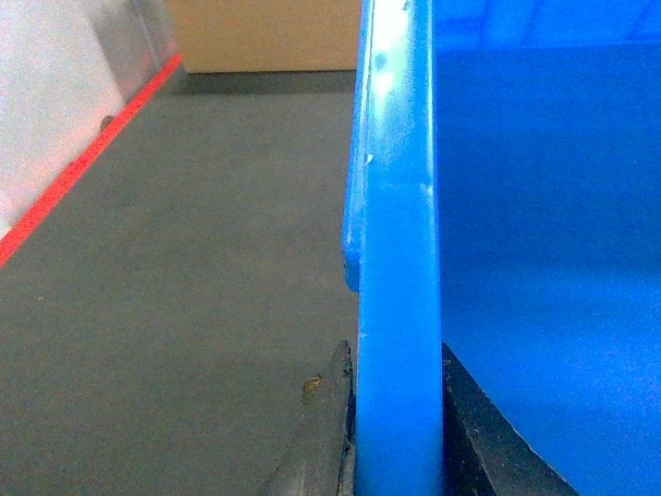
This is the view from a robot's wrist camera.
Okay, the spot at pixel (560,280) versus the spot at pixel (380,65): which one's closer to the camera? the spot at pixel (380,65)
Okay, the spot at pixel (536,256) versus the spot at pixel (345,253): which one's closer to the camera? the spot at pixel (345,253)
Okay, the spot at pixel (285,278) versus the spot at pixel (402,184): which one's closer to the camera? the spot at pixel (402,184)
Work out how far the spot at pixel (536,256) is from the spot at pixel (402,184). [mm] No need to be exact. approximately 180 mm
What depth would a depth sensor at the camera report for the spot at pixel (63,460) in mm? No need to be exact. approximately 422 mm
